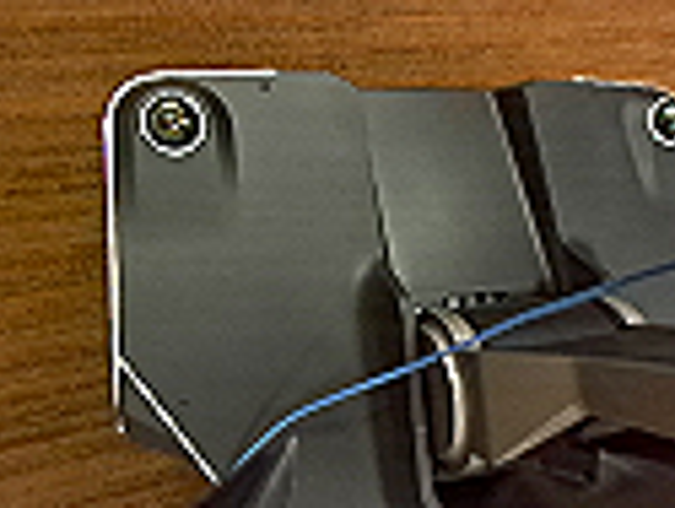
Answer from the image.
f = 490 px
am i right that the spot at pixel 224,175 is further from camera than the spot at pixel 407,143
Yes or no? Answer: No
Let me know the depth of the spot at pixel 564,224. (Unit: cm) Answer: ~48.8 cm
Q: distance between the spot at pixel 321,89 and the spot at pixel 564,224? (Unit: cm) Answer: ~27.7 cm
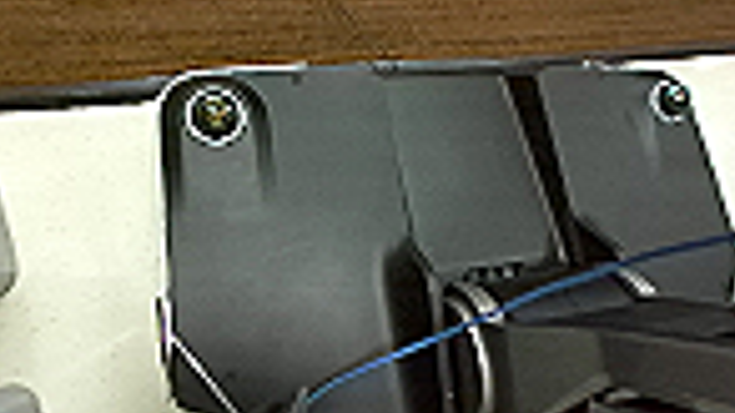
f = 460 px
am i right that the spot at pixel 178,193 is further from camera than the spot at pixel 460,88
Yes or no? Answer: No
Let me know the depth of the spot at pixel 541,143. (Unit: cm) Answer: ~53.3 cm
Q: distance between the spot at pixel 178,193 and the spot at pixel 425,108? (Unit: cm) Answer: ~27.8 cm
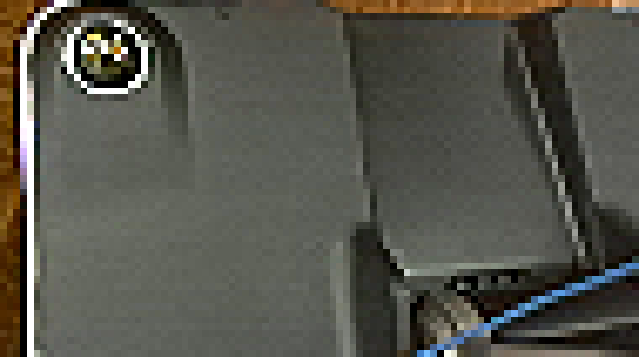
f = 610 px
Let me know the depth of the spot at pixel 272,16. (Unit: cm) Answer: ~46.2 cm
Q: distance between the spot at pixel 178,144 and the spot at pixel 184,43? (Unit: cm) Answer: ~7.4 cm
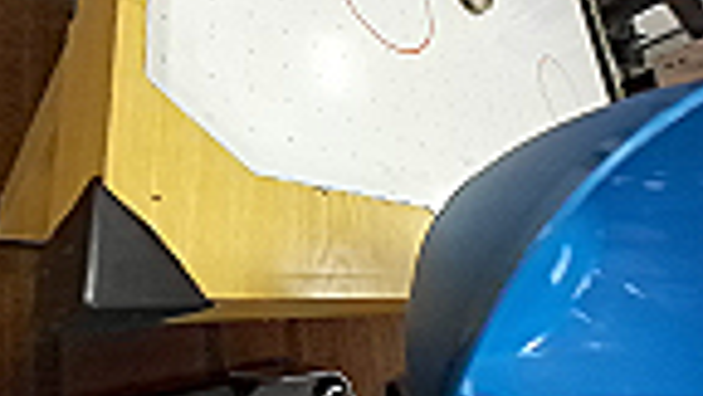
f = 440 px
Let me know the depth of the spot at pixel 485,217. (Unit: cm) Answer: ~10.2 cm
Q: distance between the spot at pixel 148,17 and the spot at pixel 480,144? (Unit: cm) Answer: ~29.8 cm
